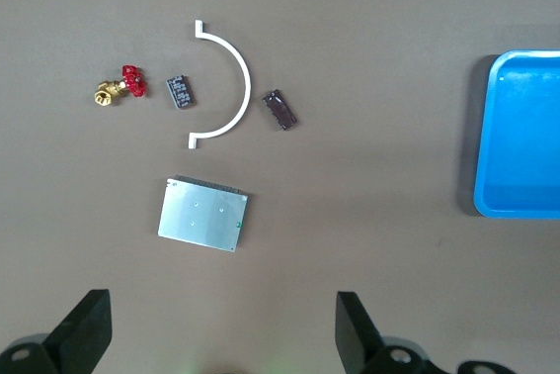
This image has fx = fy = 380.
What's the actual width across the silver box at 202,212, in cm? 13.1 centimetres.
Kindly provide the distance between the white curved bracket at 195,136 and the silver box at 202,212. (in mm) 123 millimetres.
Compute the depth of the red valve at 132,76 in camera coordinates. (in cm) 57.9 centimetres.
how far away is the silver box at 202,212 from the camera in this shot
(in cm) 61.9 centimetres.
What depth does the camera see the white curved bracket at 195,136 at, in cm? 61.1 centimetres.
